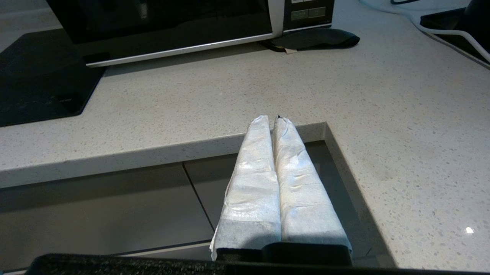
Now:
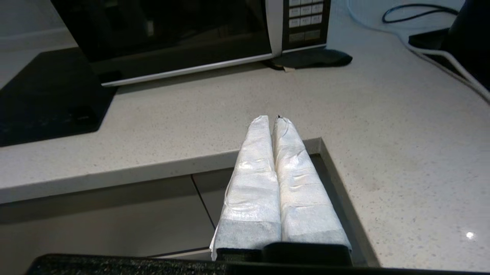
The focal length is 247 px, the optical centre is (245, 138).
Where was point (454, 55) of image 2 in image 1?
[471, 35]
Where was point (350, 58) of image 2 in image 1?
[357, 39]
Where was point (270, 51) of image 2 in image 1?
[270, 31]
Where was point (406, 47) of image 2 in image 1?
[417, 28]
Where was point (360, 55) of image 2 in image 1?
[368, 36]
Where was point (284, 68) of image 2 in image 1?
[285, 50]
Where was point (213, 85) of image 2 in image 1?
[208, 67]
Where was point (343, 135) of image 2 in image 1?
[351, 120]
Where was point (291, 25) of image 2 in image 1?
[293, 2]
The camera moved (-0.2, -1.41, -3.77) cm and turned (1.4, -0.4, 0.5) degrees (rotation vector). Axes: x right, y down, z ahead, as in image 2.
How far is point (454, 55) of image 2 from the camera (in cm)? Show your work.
Match in image 1: (471, 35)
Lens distortion: small
Without the rotation = (471, 35) rotated by (-1.4, 0.4, -0.5) degrees = (471, 39)
Parallax in x = 471 - 454 = 17 px
Pixels from centre = 471 - 245 = 226 px
Depth = (focal length * move right - pixels from centre * move ahead) / parallax = (247 * (-0.2) - 226 * (-3.77)) / 17 = (-49.4 - (-852.02)) / 17 = 802.62 / 17 = 47.2 cm
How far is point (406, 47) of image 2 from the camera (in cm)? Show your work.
Match in image 1: (417, 28)
Lens distortion: small
Without the rotation = (417, 28) rotated by (-1.4, 0.4, -0.5) degrees = (417, 33)
Parallax in y = 33 - 47 = -14 px
Pixels from centre = 33 - 138 = -105 px
Depth = (focal length * move down - pixels from centre * move ahead) / parallax = (247 * (-1.41) - (-105) * (-3.77)) / (-14) = (-348.27 - 395.85) / (-14) = -744.12 / (-14) = 53.2 cm
